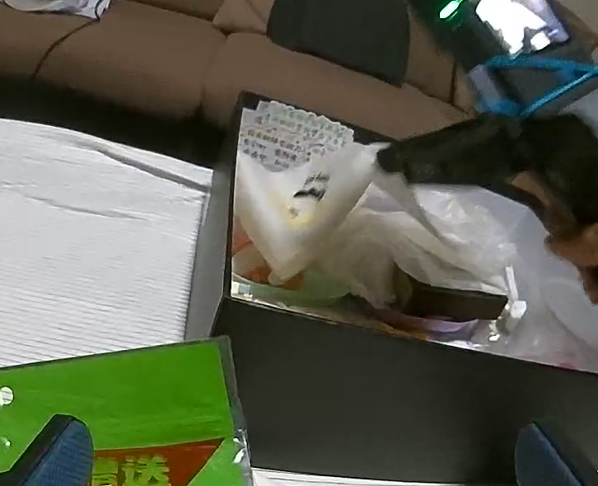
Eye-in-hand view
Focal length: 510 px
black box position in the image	[389, 401]
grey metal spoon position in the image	no grey metal spoon in view
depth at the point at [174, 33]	42.3 inches
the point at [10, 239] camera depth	13.5 inches
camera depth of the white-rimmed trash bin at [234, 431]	not found
